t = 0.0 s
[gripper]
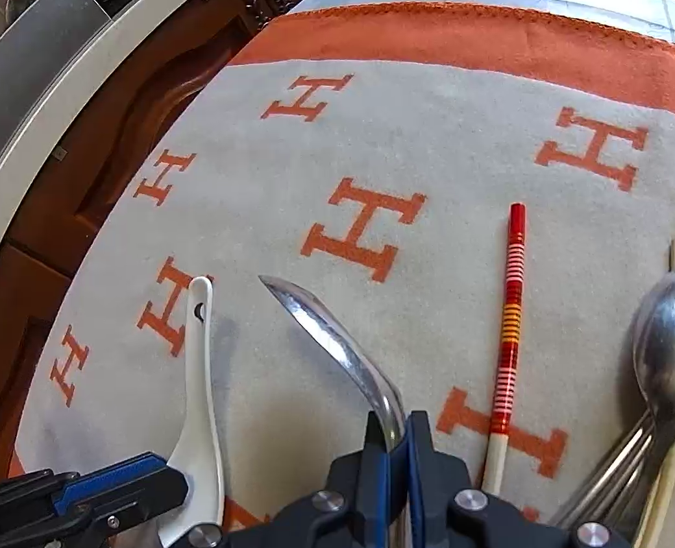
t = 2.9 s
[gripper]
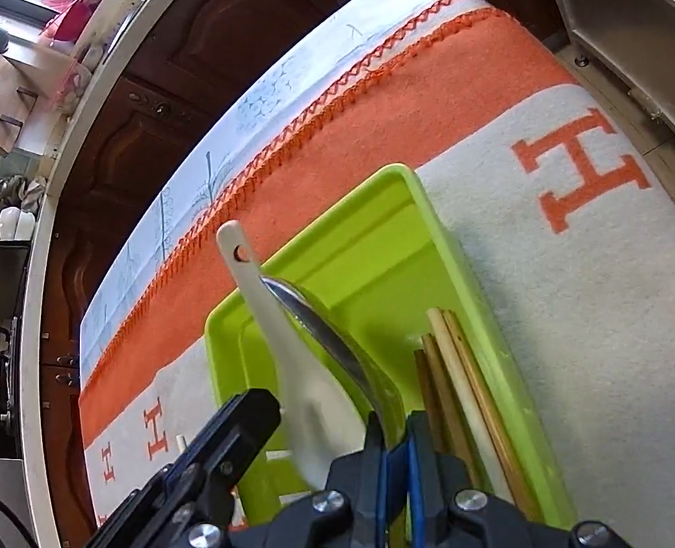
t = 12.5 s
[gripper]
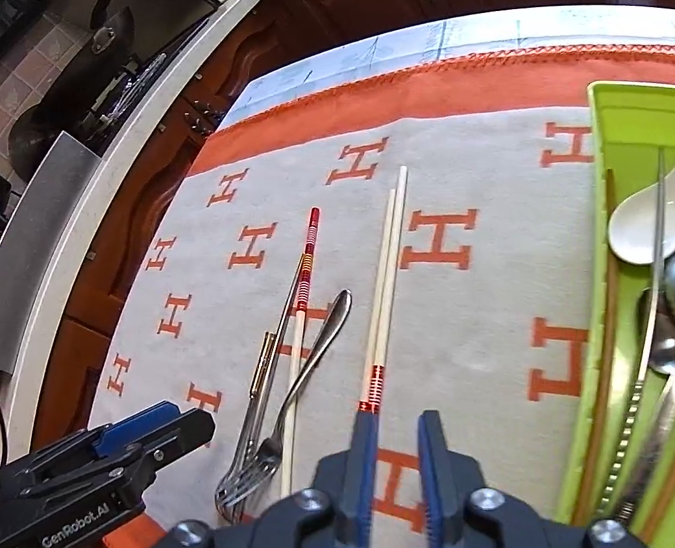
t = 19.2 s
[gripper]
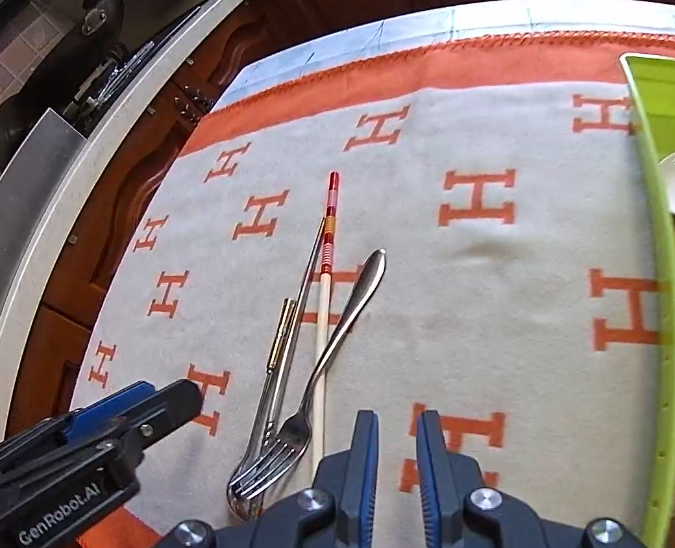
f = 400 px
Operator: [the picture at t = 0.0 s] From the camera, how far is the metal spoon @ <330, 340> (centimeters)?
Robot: That's 12.2 cm.
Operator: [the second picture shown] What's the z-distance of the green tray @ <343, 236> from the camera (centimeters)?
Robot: The camera is 15.0 cm from the green tray @ <343, 236>.
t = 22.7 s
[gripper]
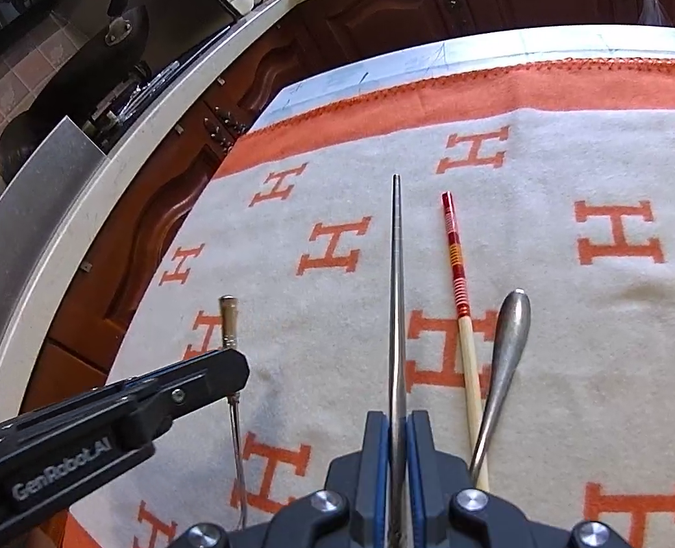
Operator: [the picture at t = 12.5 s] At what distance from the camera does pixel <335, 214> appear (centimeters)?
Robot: That's 30.5 cm.
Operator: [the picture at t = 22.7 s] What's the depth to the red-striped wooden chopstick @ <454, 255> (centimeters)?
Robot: I'd say 20.2 cm.
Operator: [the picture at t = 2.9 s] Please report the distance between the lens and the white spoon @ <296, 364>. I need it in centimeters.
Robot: About 14.9 cm.
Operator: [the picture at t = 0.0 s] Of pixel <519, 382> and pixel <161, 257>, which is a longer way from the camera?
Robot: Pixel <161, 257>, it's more distant.
